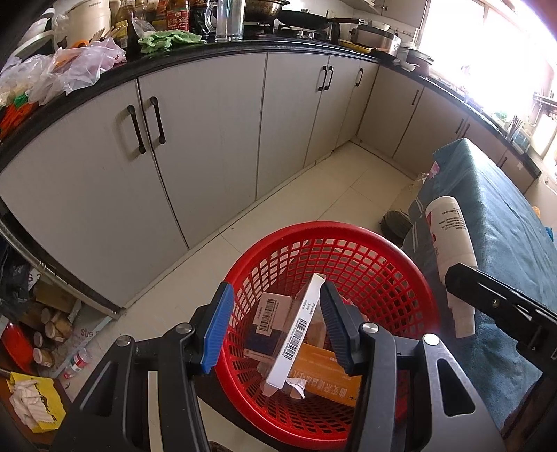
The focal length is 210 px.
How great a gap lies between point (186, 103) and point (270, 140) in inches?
16.97

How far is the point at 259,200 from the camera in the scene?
1073 millimetres

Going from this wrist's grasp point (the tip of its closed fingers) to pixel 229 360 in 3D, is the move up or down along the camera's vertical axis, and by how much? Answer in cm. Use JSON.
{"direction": "down", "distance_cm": 5.9}

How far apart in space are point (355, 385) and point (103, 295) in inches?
30.95

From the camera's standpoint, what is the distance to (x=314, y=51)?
0.60 metres

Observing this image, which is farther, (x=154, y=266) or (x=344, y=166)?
(x=344, y=166)

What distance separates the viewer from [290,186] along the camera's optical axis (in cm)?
119.5

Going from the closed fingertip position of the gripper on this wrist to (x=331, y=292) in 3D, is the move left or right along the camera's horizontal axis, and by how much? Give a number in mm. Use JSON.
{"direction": "right", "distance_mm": 28}

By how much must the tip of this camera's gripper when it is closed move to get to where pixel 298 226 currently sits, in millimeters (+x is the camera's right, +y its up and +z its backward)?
(21, 39, -74)

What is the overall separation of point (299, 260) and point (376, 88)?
160.9cm

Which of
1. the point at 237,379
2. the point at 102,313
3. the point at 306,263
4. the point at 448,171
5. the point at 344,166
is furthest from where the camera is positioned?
the point at 344,166

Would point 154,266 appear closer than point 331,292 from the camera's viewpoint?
No

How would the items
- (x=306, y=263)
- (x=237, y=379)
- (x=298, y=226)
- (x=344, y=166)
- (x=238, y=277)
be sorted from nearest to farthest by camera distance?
(x=237, y=379), (x=238, y=277), (x=298, y=226), (x=306, y=263), (x=344, y=166)

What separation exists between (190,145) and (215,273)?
20.61 inches

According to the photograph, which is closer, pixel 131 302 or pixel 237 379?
pixel 237 379

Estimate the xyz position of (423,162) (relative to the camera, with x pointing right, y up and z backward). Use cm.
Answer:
(111.6, 52.8, -129.5)

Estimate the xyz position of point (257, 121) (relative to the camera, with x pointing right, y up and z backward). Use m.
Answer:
(-0.067, 0.381, -0.674)

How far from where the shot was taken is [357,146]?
62.70 inches

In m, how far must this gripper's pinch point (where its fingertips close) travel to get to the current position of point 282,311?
0.10

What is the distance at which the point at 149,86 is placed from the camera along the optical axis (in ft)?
1.04

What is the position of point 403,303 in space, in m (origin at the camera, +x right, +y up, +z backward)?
(0.140, -0.080, -0.198)

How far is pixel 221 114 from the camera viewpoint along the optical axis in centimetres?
53.7

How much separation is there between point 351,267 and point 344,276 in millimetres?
16

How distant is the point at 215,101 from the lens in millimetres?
488

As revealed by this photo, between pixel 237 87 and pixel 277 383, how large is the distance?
0.66 meters

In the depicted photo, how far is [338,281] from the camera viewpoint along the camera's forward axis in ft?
0.84

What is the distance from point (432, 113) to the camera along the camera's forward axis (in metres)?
1.01
